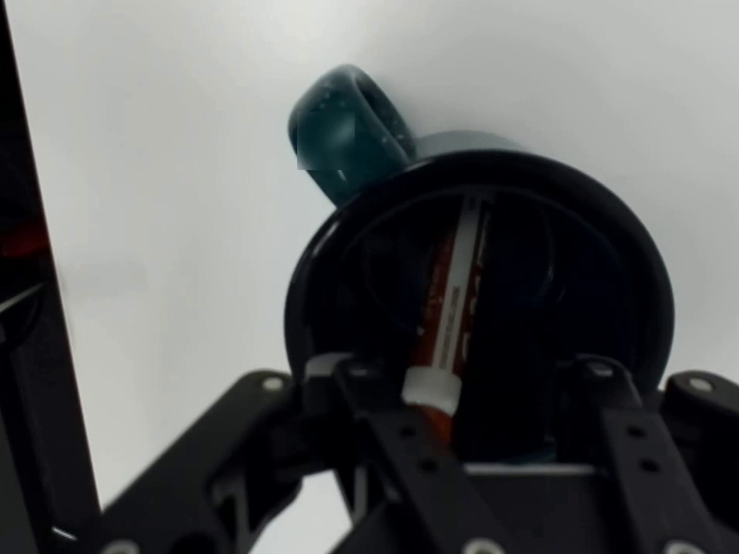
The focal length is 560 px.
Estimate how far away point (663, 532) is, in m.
0.072
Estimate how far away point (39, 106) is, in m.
0.243
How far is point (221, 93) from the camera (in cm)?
23.0
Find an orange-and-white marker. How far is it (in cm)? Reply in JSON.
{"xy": [431, 385], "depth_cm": 15.2}
